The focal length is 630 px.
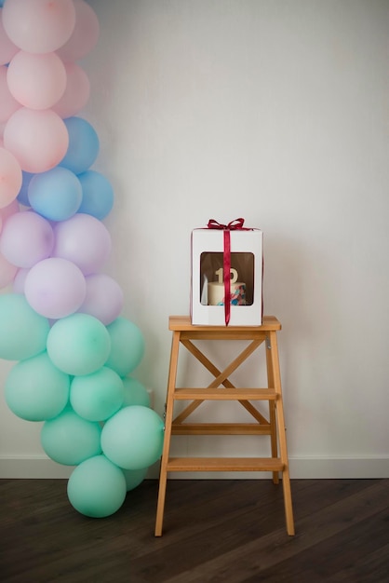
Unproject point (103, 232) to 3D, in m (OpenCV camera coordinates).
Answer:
(-0.33, -0.21, 2.26)

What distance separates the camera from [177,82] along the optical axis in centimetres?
254

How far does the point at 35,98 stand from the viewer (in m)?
2.01

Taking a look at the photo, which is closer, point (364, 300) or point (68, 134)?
point (68, 134)

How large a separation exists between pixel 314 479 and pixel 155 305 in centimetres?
100

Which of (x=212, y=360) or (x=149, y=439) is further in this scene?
(x=212, y=360)

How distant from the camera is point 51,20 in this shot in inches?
76.8

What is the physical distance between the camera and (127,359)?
2.33 metres

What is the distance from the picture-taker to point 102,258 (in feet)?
7.48

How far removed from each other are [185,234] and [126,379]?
64 cm

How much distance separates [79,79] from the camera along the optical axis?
2.21 metres

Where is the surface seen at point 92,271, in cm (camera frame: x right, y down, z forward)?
(-37, -7, 229)

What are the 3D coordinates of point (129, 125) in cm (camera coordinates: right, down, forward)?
(-26, -67, 255)

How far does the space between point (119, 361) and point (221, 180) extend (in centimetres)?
86

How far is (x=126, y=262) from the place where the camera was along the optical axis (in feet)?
8.54

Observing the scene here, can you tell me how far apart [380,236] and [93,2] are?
150 cm

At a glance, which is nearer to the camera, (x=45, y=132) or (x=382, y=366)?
(x=45, y=132)

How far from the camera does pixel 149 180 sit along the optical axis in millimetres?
2570

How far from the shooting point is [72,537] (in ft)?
7.05

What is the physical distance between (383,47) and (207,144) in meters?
0.82

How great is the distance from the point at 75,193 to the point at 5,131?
30 centimetres
